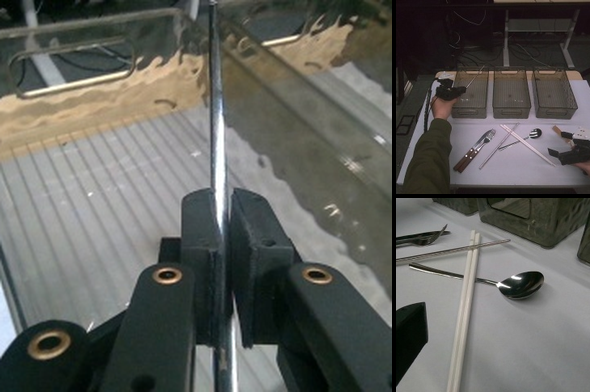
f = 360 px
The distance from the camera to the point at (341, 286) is 6.7 cm.
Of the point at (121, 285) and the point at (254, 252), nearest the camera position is the point at (254, 252).
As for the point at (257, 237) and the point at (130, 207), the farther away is the point at (130, 207).
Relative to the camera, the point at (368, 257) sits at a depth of 19.7 cm.
